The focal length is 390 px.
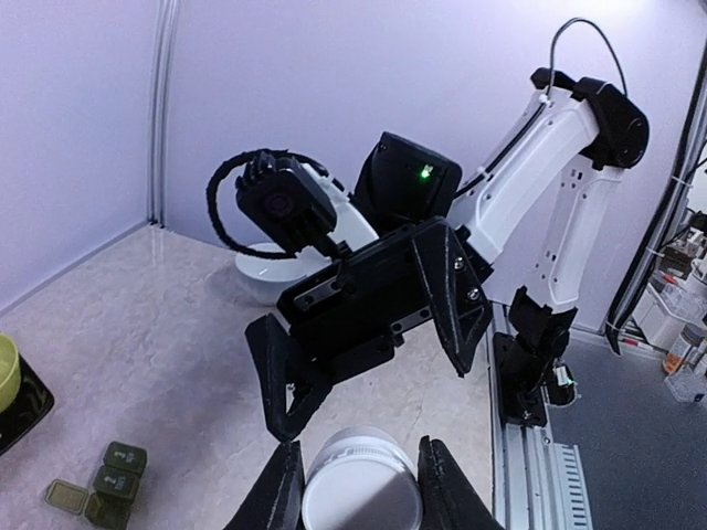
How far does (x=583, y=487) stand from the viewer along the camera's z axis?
368mm

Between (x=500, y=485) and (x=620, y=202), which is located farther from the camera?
(x=620, y=202)

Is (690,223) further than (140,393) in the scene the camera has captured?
Yes

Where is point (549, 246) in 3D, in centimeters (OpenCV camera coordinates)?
(23.2, -2.2, 42.7)

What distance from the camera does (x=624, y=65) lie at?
1.606 feet

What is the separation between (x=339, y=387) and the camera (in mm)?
475

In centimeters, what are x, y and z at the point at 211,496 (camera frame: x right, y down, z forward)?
(-13.6, 21.8, 30.7)

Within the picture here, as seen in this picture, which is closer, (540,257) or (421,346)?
(540,257)

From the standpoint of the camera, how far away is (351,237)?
23.5cm

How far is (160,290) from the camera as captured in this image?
0.568 meters

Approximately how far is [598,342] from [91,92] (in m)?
1.054

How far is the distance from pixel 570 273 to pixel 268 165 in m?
0.388

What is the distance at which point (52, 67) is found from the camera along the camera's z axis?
1.365 ft

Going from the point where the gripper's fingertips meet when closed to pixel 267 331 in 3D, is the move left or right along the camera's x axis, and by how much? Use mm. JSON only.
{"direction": "left", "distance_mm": 50}

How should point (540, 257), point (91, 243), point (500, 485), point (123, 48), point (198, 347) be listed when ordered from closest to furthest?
point (500, 485), point (540, 257), point (198, 347), point (123, 48), point (91, 243)

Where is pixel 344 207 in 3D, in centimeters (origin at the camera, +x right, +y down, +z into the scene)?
(-0.6, -3.4, 22.8)

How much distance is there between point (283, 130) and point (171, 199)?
1.053ft

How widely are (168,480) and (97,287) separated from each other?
368 millimetres

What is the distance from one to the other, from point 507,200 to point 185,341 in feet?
1.405

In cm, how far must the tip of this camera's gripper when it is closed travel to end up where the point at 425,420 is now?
39.0

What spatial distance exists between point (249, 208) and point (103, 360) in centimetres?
37.9

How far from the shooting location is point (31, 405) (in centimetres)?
30.6

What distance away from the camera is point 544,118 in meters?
0.304

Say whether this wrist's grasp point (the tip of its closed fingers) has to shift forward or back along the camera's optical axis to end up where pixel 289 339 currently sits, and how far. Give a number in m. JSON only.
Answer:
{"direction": "forward", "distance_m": 0.132}

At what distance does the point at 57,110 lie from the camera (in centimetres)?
46.1

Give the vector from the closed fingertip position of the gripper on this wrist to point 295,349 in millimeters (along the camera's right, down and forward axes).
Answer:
(-36, -1, 131)

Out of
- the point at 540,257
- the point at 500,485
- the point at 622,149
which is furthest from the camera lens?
the point at 540,257
